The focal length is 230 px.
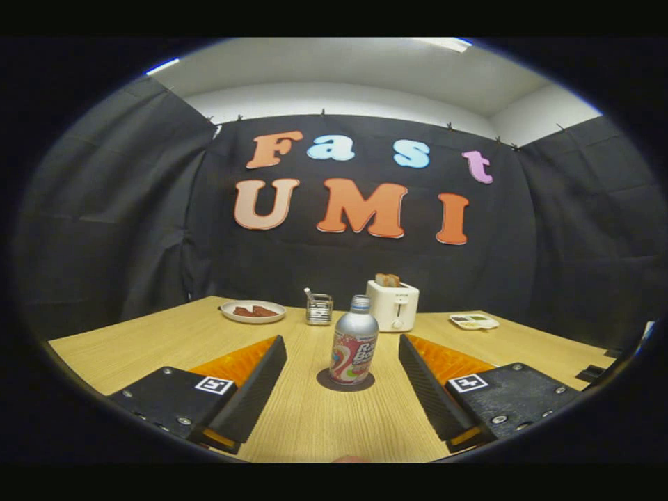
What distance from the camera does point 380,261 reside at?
2.826 feet

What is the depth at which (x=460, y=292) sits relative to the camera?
0.810 meters

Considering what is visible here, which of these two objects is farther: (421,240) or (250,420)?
(421,240)

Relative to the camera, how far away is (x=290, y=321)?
64.2cm

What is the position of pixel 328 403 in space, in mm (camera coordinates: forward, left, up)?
(244, 9, -240)

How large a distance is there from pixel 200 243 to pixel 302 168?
622 mm

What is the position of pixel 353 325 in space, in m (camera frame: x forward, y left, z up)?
(0.291, -0.026, -0.117)

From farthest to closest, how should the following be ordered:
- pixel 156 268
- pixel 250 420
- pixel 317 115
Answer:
1. pixel 317 115
2. pixel 156 268
3. pixel 250 420

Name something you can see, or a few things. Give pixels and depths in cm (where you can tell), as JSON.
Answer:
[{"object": "dark round coaster", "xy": [324, 381], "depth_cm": 31.0}, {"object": "clear cup", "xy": [319, 309]}, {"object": "small tray", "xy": [474, 321], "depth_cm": 61.0}, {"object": "white toaster", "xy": [393, 305], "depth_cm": 54.2}]

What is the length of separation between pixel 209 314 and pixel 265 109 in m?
1.500

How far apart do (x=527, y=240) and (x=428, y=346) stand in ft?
3.533

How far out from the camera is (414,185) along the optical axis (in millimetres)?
882

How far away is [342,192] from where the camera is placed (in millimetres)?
912

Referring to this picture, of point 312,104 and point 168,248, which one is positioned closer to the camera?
point 168,248

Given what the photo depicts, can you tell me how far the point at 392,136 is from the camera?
36.55 inches

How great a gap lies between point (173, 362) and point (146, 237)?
764mm

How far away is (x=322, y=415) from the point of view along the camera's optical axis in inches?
8.42

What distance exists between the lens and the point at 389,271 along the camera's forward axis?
0.854 m
